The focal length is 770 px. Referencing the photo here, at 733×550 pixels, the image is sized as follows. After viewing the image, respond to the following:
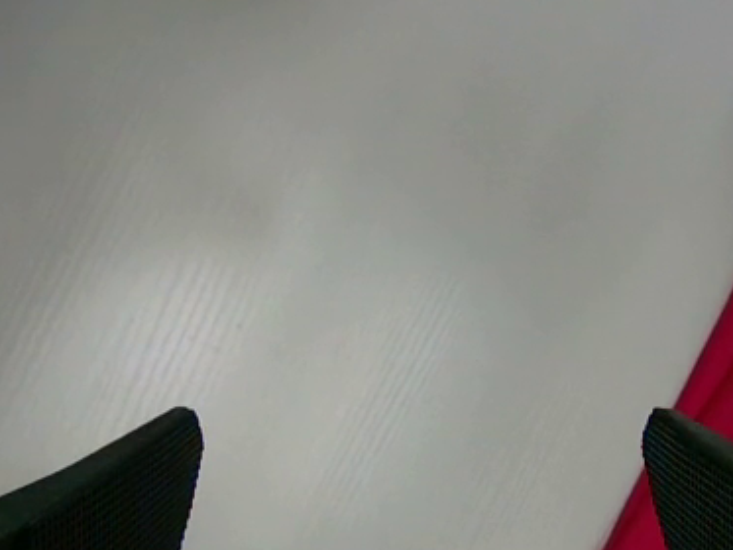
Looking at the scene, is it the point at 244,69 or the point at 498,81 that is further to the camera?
the point at 498,81

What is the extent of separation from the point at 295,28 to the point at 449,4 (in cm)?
7.6

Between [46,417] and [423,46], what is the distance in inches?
9.76

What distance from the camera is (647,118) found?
0.42 m

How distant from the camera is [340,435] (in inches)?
15.93

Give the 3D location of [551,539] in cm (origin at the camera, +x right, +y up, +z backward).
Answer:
(11.3, -16.2, -45.6)

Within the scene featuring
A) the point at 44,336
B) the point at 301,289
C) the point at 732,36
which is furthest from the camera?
the point at 732,36

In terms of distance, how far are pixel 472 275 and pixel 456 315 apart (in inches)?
0.89

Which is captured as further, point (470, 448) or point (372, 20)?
point (470, 448)

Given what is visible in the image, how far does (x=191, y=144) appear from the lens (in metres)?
0.36

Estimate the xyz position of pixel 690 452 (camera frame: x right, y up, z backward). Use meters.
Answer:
(0.053, -0.029, -0.120)

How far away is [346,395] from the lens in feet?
1.32

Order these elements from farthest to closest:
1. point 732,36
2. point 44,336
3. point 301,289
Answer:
point 732,36 > point 301,289 > point 44,336

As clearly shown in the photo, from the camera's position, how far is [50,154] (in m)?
0.34

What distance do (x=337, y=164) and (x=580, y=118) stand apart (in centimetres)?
13.5

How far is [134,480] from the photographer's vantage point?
117 mm

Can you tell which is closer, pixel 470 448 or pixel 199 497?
pixel 199 497

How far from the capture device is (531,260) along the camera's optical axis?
417 millimetres

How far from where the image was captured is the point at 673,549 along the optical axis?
0.420 ft

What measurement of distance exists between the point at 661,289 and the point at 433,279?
0.15 meters

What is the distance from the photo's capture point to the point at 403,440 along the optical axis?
0.41 metres

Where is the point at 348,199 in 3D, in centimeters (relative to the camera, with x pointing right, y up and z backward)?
(-0.8, 3.6, -38.3)

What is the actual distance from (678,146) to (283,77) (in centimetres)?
22.5
